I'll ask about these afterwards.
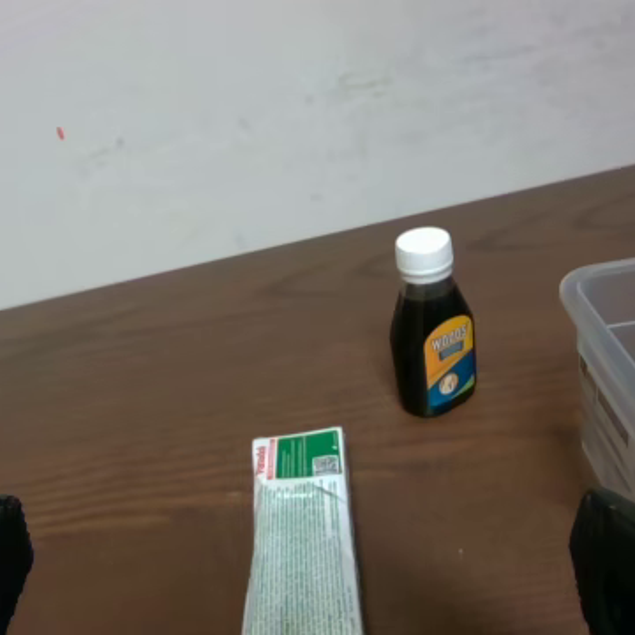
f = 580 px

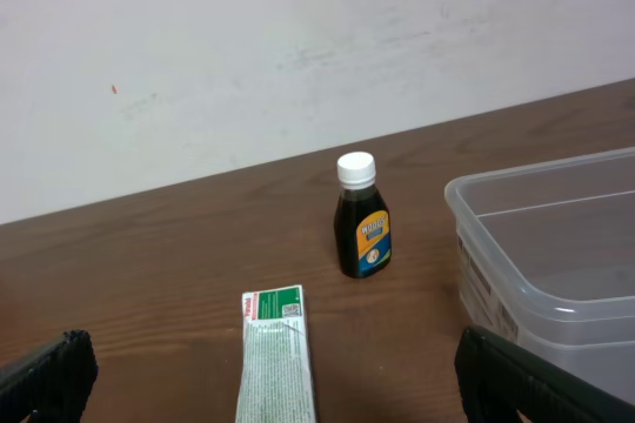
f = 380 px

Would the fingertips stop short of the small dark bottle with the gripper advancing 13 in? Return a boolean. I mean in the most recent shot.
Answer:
false
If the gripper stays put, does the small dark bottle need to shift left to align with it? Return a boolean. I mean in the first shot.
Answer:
true
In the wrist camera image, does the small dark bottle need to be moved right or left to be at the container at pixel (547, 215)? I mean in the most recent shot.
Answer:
right
